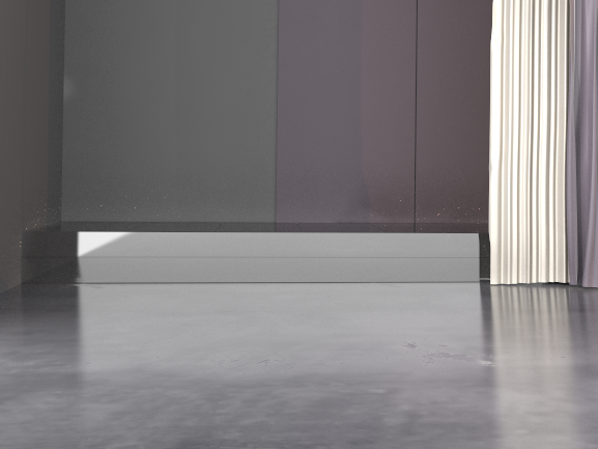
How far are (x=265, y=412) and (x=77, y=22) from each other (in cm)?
451

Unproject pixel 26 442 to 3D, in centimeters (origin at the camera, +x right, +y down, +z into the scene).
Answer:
(-66, 53, 237)

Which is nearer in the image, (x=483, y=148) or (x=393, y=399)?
(x=393, y=399)

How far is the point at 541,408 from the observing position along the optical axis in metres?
2.64

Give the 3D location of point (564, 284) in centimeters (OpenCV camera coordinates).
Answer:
(161, 37, 549)

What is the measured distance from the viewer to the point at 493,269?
546 centimetres

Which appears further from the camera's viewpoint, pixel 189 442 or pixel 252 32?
pixel 252 32

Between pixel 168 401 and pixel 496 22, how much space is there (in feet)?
11.5

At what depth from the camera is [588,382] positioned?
296cm

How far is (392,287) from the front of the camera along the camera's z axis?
5335mm

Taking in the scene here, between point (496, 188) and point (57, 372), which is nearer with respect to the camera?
point (57, 372)

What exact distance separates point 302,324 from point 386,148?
272cm

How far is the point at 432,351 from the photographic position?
3478 millimetres

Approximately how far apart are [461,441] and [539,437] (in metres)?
0.21

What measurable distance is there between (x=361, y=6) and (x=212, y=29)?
3.50ft

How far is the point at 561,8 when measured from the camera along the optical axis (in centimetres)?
539

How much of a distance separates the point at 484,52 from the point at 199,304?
3089mm

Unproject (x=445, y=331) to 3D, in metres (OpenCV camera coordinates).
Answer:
(0.62, 0.45, 3.90)

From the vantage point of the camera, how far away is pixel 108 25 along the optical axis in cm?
645

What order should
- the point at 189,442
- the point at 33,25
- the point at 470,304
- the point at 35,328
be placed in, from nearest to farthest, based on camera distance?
1. the point at 189,442
2. the point at 35,328
3. the point at 470,304
4. the point at 33,25

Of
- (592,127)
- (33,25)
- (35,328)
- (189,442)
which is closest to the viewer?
(189,442)

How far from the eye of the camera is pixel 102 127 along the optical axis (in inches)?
256

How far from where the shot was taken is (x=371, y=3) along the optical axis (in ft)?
21.3
